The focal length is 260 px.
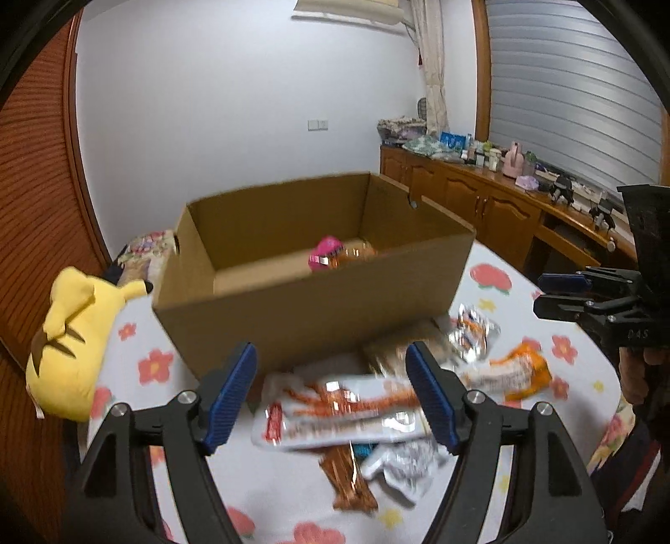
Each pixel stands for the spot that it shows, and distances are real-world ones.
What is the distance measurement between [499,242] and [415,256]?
4.447 ft

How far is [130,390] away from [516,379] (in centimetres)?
43.1

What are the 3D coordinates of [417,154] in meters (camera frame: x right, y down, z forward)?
(0.612, -0.895, 1.639)

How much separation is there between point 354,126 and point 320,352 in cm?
213.5

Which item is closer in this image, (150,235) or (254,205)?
(254,205)

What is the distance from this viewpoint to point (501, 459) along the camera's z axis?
0.154 m

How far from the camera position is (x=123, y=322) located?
29.3 cm

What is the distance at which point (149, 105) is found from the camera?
1.160 metres

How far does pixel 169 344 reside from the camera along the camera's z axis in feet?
0.889

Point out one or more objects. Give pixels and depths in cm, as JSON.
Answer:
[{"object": "snack packets", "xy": [344, 414], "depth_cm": 19.1}, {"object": "cardboard box", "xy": [310, 309], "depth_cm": 20.3}, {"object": "bed", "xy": [494, 288], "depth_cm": 34.9}]

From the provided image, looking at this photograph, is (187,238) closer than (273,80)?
Yes

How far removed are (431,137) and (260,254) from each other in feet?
6.334

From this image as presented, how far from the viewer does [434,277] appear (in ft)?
0.807

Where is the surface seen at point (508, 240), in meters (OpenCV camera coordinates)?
(0.967, -0.203, 1.164)

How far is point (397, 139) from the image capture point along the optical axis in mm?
1856

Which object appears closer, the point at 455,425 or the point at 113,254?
the point at 455,425

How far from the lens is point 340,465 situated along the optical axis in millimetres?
160

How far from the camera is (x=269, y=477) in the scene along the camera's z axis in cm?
16.1
